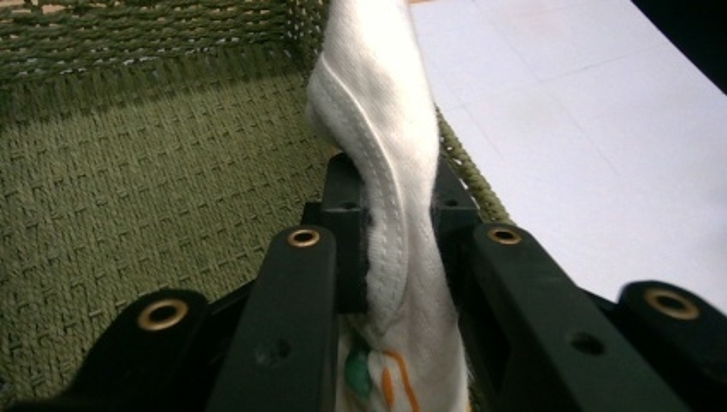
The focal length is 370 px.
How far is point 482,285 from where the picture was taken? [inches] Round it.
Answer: Point 482,285 sits about 3 inches away.
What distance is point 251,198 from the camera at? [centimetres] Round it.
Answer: Somewhere near 27 centimetres.
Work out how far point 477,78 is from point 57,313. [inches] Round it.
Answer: About 16 inches.
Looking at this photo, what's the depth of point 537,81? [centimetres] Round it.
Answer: Looks like 43 centimetres.
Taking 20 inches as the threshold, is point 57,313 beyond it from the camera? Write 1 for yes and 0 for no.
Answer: 0
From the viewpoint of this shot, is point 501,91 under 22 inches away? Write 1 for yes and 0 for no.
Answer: 1
